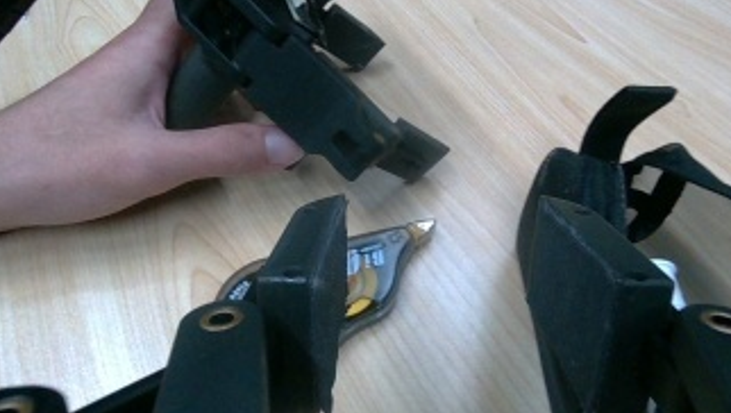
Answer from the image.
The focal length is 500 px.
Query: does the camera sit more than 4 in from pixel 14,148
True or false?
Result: True
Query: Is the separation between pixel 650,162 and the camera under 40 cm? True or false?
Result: True
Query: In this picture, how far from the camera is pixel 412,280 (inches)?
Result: About 8.5 in.
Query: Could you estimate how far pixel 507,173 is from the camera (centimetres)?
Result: The depth is 25.3 cm.
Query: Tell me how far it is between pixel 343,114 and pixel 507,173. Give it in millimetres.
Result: It's about 108 mm.
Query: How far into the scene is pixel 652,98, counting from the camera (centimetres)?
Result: It's about 16.8 cm away.
